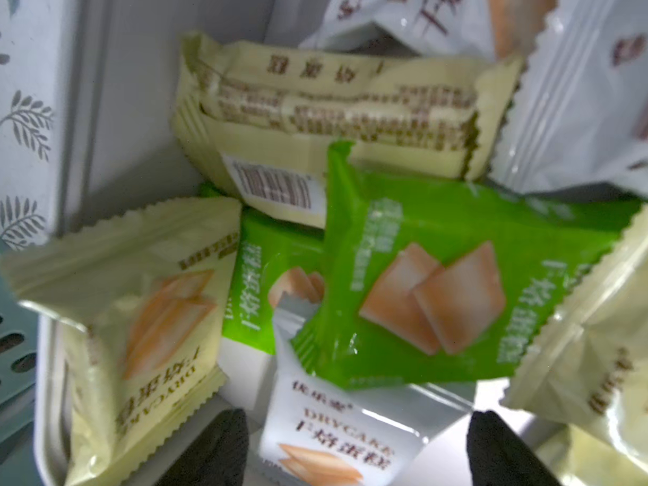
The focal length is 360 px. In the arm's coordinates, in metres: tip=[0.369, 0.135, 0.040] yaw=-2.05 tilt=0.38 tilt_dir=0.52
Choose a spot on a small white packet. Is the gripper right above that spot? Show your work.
Small white packet: at (335, 442)
Where the gripper would land: (363, 427)
Offset right in the picture ≈ -0.009 m
Offset up in the picture ≈ -0.010 m
Picture right, in the arm's axes = (cos(yaw), sin(yaw)) = (cos(-2.05), sin(-2.05)) = (-0.461, -0.887)
Picture up, in the arm's axes = (-sin(yaw), cos(yaw)) = (0.887, -0.461)
Move = offset right * picture right + offset up * picture up = -0.009 * (-0.461, -0.887) + (-0.010) * (0.887, -0.461) = (-0.005, 0.013) m
Target = tip + move = (0.369, 0.135) + (-0.005, 0.013) = (0.364, 0.148) m
Distance to move = sqrt((-0.005)^2 + 0.013^2) = 0.014 m
Lined up (within 0.02 m)? 0.014 < 0.02, so yes
